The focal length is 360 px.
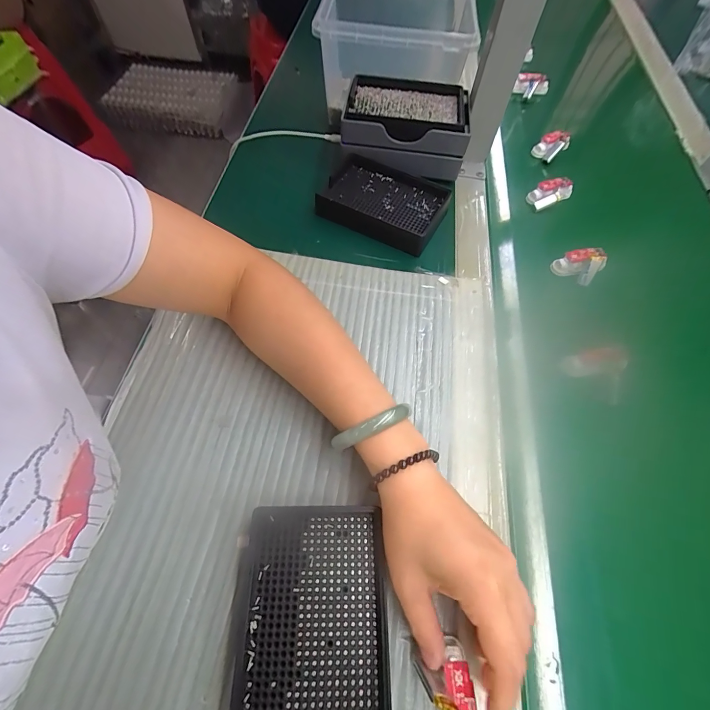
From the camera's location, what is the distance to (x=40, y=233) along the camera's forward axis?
187 mm

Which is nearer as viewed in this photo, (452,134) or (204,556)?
(204,556)

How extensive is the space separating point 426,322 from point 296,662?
0.932 feet

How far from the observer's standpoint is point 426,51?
0.42 meters

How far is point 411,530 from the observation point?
21.4cm

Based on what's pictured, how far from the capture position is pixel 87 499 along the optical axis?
0.20 meters

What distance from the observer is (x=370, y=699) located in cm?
21.2

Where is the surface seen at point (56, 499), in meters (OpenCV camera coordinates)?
(-0.147, 0.071, 0.176)

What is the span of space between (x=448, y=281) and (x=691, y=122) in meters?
0.51

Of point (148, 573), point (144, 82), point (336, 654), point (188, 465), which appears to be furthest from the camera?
point (144, 82)

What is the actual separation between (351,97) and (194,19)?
208.3 centimetres

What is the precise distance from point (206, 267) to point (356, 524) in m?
0.22

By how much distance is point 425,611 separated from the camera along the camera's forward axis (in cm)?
21.3

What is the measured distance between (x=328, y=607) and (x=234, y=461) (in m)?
0.13

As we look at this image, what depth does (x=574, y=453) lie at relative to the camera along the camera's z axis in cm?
56.4

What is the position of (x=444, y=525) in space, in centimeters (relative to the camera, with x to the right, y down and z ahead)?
(5.2, 10.0, 21.0)

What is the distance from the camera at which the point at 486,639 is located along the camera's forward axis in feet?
0.62

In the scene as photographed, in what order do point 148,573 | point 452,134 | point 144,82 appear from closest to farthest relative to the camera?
point 148,573 < point 452,134 < point 144,82

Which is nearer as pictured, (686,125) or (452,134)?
(452,134)

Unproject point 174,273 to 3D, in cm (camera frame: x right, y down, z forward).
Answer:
(-13.1, -5.9, 25.9)

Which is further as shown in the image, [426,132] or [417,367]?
[426,132]

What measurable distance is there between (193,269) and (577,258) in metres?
0.39

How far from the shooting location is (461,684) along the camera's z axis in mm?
214
